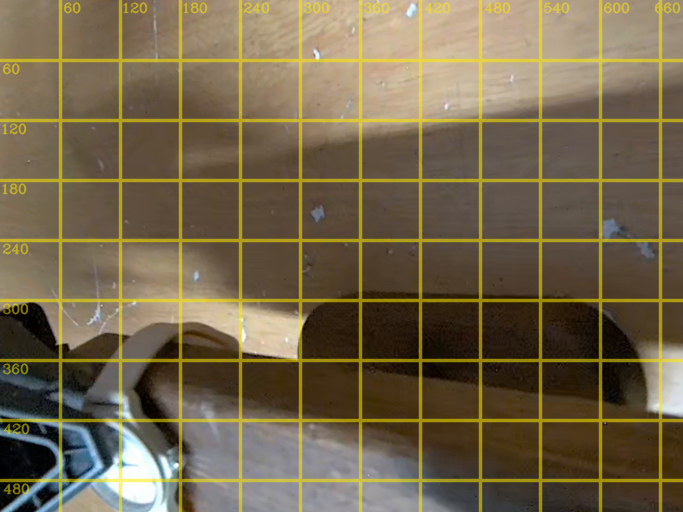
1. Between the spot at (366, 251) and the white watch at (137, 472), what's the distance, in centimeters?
10.3 centimeters
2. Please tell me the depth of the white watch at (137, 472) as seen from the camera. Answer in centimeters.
16.3 centimeters
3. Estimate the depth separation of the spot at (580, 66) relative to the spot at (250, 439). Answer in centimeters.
2.1 centimeters
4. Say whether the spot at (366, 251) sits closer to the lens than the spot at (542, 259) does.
no
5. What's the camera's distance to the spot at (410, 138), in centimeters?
19.7 centimeters
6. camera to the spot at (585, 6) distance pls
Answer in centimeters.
15.0 centimeters
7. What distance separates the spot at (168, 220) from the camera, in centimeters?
31.9 centimeters
